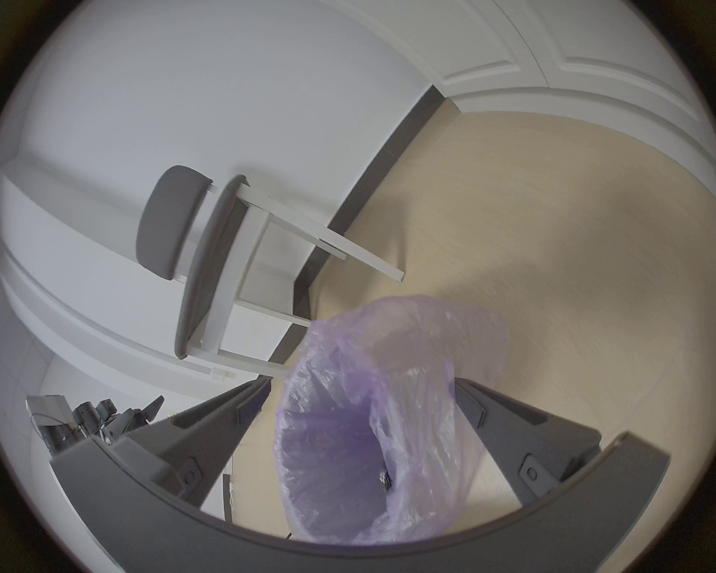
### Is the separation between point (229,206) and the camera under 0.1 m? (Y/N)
N

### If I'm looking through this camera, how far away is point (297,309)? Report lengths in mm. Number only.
878

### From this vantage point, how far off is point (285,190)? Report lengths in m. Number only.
0.736

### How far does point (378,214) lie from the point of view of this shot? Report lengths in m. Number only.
0.724

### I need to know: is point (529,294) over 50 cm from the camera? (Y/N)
N

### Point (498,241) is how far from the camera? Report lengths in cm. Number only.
31.3

